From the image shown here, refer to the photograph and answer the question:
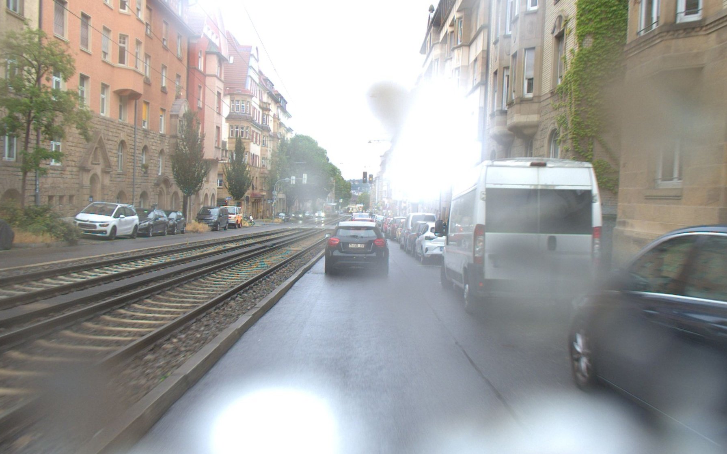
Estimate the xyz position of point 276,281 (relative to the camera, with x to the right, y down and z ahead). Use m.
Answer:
(-2.16, 1.29, 16.22)

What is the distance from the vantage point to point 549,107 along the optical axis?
2441 cm

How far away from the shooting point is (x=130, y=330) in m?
8.98

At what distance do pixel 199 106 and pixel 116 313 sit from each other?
5724cm

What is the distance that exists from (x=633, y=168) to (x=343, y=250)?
7.67m

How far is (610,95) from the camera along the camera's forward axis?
2070 centimetres

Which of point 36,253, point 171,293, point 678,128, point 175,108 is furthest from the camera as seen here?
point 175,108

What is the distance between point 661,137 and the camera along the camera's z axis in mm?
15622

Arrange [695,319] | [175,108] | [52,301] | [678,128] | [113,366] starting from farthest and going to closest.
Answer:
[175,108] > [678,128] > [52,301] > [113,366] > [695,319]

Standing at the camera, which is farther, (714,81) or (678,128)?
(678,128)

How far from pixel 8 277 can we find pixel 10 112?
13.4 metres

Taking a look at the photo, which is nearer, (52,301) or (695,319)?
(695,319)

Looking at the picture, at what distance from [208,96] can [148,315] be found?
5882 centimetres

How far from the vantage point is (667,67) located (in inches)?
542

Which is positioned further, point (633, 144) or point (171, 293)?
point (633, 144)

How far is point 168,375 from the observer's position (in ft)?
19.4

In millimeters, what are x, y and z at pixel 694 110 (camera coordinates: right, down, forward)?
(6892, -2302, 13656)

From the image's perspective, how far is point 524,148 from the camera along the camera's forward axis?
92.3ft

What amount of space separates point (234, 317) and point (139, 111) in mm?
40486

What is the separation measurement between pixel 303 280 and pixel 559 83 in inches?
509

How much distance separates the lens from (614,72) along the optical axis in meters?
21.1

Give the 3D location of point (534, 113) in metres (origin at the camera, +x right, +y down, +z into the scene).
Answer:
(6.70, -4.26, 25.72)

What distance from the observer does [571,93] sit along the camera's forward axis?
71.4 feet
